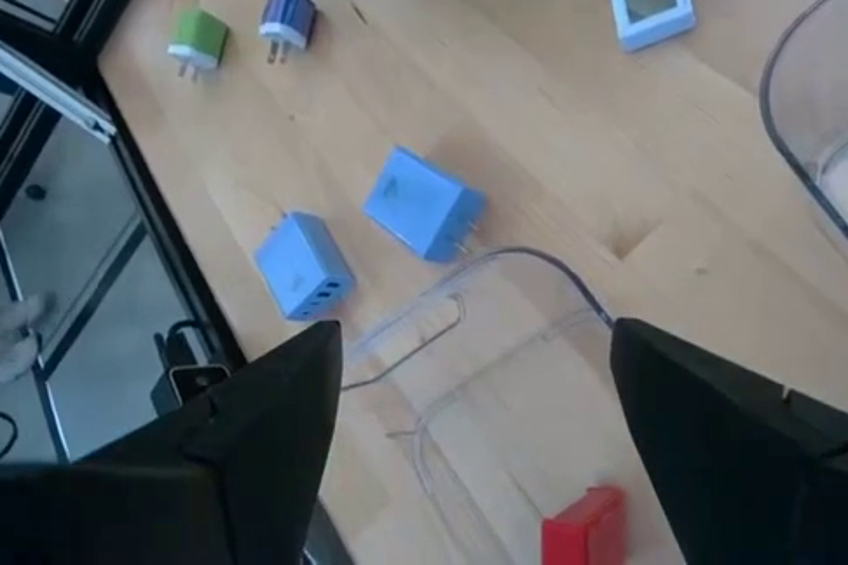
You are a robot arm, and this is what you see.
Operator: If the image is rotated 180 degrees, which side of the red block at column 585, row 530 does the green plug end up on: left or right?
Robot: right
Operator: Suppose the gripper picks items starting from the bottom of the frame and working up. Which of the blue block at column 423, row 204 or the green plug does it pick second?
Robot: the green plug
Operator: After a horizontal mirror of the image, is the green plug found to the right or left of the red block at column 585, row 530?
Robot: right
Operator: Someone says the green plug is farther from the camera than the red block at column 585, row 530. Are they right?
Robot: yes
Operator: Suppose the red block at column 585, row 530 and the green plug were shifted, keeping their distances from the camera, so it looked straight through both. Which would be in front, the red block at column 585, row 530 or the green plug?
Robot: the red block
